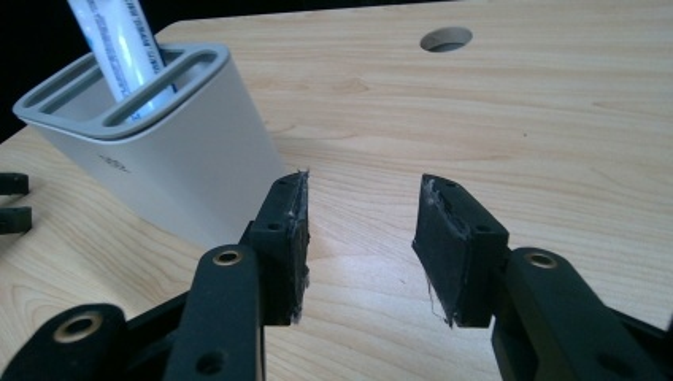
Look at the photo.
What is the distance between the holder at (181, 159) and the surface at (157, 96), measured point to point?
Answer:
Best guess: 43 millimeters.
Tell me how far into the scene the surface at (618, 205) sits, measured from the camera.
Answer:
It's roughly 183 millimeters from the lens.
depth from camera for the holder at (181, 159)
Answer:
The camera is 160 millimeters from the holder at (181, 159).
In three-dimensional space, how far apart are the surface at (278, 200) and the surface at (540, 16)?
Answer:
Somewhere around 350 millimeters.
